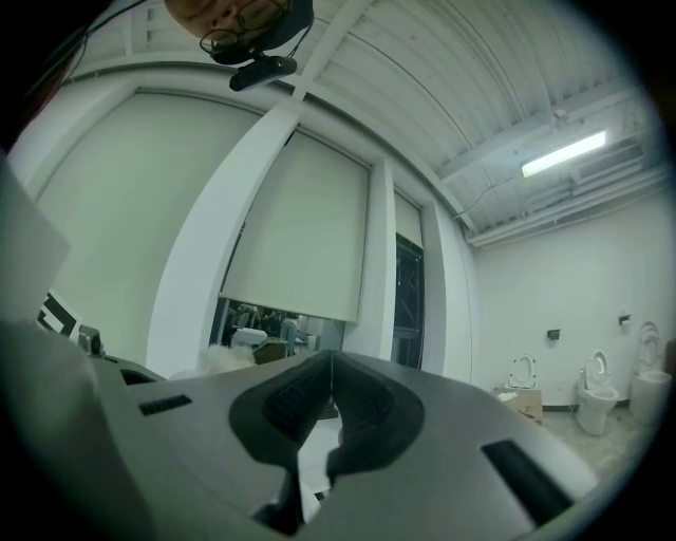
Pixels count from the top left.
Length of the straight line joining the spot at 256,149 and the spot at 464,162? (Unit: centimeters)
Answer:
190.4 cm
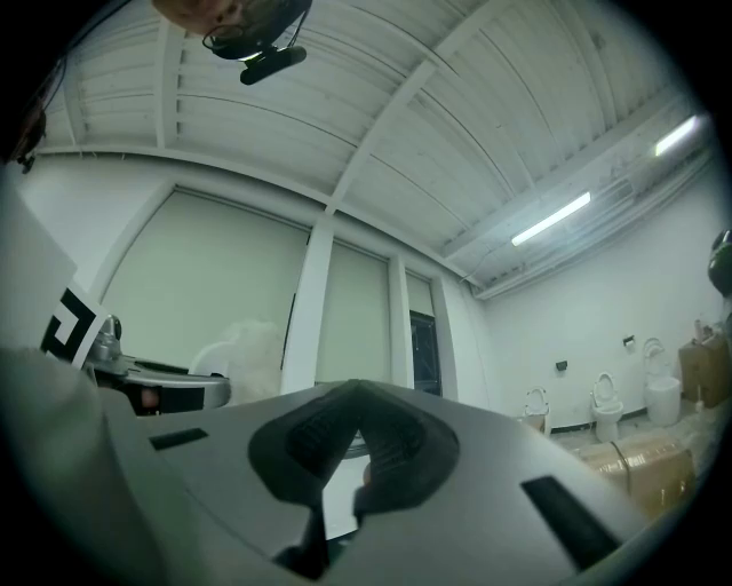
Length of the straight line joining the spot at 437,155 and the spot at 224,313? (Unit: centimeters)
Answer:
216.4 cm
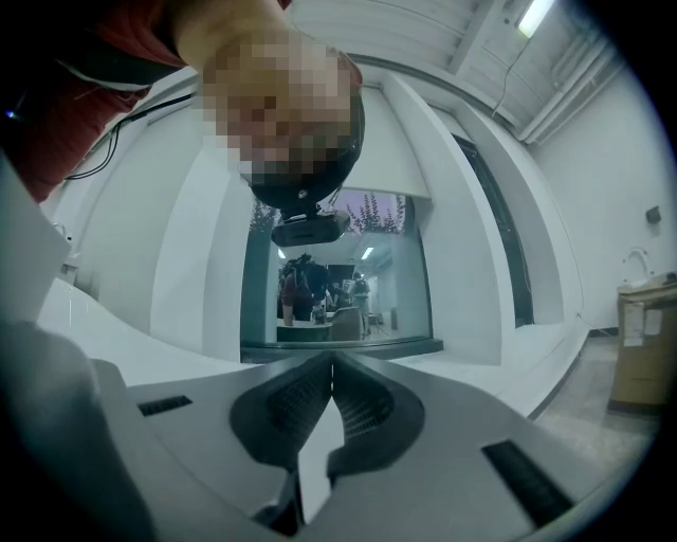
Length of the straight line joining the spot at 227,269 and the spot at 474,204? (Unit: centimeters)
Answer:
84.1 cm
